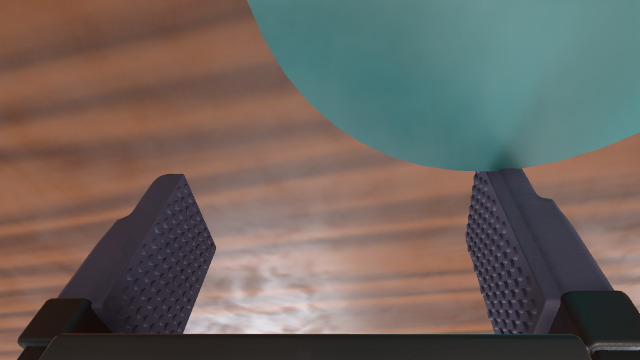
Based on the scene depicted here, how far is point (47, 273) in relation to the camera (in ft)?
1.146

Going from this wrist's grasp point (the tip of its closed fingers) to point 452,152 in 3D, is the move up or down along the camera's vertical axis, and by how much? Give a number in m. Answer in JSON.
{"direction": "up", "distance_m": 0.017}

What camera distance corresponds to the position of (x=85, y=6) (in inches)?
7.44

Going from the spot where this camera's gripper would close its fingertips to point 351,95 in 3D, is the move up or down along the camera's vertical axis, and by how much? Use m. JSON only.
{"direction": "up", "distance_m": 0.030}

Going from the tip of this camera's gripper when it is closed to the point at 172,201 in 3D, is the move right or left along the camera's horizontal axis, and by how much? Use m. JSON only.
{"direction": "left", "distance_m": 0.050}

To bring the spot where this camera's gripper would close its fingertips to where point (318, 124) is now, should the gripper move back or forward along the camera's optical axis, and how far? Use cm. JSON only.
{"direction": "forward", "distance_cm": 9.7}

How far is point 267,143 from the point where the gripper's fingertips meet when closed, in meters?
0.119

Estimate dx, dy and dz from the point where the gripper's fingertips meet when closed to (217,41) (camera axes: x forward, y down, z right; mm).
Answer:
(66, -83, -58)

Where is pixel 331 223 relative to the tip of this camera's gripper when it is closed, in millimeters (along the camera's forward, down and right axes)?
(154, 24, 6)

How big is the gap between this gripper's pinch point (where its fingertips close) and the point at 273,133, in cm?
11.5

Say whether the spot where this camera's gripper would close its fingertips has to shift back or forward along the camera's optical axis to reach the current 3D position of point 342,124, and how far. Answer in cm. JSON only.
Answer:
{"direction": "back", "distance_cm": 3.3}

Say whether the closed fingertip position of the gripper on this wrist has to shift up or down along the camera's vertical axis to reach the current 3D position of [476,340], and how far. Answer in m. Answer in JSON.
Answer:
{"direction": "down", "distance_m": 0.017}

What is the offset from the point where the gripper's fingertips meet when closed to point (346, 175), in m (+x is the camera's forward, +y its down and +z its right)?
(0.122, -0.013, 0.015)

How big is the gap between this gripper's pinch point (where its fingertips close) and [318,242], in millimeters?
174

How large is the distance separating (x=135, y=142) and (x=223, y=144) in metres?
0.058

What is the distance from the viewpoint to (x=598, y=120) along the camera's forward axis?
93 mm

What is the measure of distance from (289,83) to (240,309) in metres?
0.254

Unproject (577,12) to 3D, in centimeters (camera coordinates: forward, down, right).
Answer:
(7.7, -3.5, 5.3)

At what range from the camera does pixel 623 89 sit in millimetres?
87

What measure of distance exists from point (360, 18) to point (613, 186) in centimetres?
25.4
